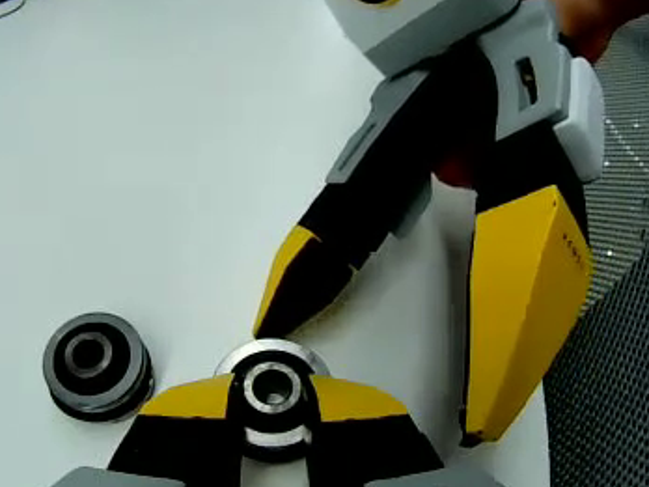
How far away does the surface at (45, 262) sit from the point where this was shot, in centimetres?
I'd say 17.0 centimetres.
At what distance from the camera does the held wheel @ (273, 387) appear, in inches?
Looks like 5.2 inches.
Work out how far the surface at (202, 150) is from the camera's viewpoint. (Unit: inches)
Estimated at 9.9 inches.
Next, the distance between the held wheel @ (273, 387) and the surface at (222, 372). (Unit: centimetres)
Best guess: 1.8 centimetres.
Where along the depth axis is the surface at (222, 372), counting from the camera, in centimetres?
Close to 12.9 centimetres.
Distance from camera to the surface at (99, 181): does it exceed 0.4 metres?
No
